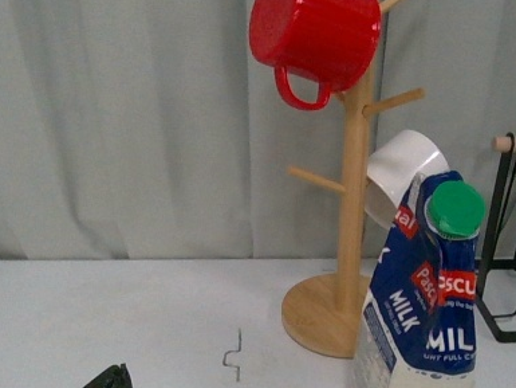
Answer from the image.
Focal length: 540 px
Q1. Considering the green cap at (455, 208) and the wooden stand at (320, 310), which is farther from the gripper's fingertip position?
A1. The wooden stand

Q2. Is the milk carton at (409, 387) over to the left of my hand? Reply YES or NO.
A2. NO

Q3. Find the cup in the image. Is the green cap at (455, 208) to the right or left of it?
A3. Right

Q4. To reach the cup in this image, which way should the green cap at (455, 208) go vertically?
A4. Up

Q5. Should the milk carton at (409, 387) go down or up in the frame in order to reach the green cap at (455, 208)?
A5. Up

